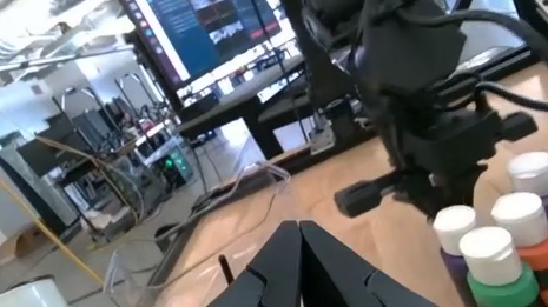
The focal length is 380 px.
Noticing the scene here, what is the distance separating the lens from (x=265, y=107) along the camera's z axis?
126.3cm

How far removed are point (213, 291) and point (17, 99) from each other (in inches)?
205.96

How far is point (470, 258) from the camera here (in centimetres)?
21.3

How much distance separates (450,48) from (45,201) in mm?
5205

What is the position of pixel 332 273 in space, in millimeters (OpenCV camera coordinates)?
(11, 23, 73)

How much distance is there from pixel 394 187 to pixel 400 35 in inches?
6.11

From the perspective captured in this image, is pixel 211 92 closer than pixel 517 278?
No

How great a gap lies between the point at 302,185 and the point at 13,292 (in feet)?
1.716

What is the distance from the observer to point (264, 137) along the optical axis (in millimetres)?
1269

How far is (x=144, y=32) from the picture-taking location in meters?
1.206

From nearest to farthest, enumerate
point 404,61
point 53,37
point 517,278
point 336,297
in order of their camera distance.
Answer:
point 336,297, point 517,278, point 404,61, point 53,37

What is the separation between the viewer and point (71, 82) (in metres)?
4.862

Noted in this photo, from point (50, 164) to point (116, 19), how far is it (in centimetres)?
208.8

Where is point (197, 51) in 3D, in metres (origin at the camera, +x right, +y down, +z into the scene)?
(-0.271, -0.360, 1.346)

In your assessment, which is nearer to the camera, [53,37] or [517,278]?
[517,278]

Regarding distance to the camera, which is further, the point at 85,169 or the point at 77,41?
the point at 77,41

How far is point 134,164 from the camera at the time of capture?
4.611m

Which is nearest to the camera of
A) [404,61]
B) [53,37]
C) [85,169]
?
[404,61]

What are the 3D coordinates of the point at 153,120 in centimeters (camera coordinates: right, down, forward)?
(-152.6, -41.6, 479.5)

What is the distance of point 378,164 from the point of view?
63.2cm

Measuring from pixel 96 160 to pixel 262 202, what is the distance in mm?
3985

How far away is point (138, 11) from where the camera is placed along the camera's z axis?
1199mm

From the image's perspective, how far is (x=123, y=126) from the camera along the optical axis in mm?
4647
